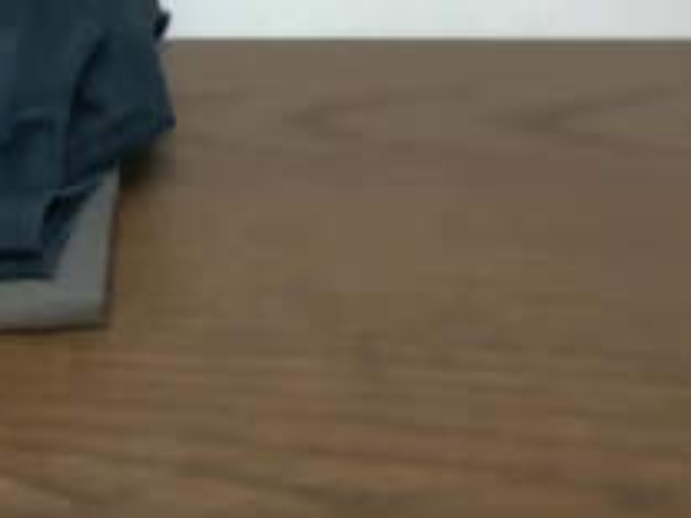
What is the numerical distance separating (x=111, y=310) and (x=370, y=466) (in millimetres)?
116

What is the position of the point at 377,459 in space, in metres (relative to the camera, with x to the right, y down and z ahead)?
(0.008, 0.062, 0.344)

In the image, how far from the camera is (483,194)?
1.589 feet

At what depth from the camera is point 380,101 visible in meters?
0.552

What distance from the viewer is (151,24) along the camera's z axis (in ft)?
1.765

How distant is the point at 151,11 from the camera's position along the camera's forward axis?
0.541m

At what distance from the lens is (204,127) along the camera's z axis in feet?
1.692

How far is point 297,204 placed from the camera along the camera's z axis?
467 mm

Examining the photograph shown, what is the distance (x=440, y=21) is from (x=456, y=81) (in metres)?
0.055

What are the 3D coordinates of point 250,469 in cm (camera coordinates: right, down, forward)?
(-3.0, 6.5, 33.6)

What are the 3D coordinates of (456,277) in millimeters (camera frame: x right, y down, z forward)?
(41, 7, 432)

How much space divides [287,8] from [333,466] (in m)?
0.331

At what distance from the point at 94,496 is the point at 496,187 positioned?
24.4 centimetres

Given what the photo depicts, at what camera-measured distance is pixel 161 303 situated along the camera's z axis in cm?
40.1

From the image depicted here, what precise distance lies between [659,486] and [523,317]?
0.086m

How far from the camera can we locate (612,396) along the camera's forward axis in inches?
15.02

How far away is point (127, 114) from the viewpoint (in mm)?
435
